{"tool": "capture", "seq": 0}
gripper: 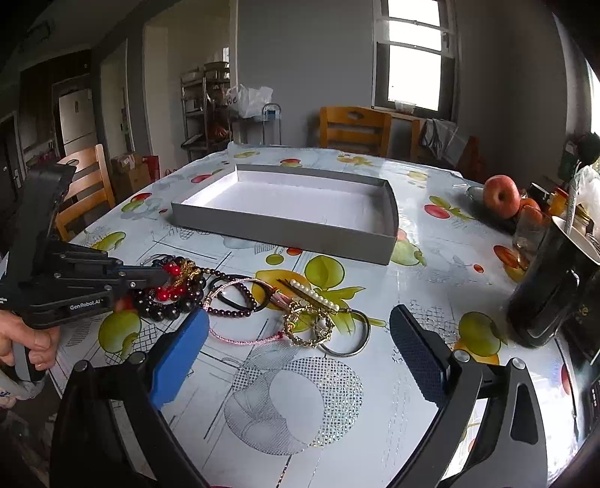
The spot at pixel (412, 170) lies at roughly five hundred sixty-three millimetres from the camera.
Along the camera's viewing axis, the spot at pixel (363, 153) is one thousand two hundred seventy-one millimetres out.
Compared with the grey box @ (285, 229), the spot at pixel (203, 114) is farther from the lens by one thousand eight hundred fifty-five millimetres.
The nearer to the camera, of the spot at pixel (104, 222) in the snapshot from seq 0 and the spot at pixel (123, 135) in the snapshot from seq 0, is the spot at pixel (104, 222) in the snapshot from seq 0.
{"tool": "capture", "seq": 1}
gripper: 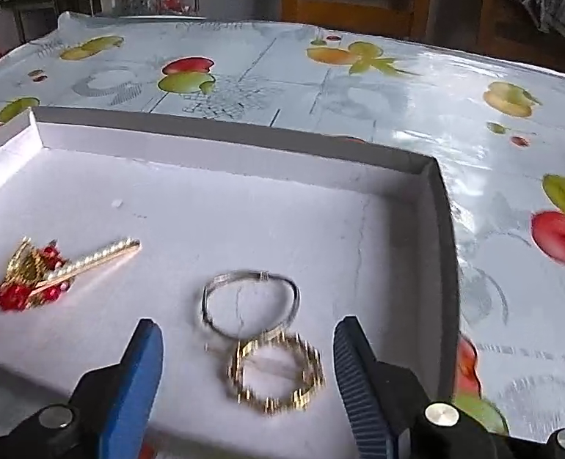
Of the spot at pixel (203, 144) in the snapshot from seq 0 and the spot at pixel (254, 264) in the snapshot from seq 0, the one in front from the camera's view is the spot at pixel (254, 264) in the snapshot from seq 0.
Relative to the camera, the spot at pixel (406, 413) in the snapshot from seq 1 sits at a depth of eighty-four millimetres.
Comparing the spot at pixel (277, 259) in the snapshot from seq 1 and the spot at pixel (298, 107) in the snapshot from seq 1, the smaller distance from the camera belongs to the spot at pixel (277, 259) in the snapshot from seq 1.
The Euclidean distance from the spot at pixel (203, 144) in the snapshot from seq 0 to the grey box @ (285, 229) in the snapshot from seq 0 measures two thousand six hundred three millimetres.
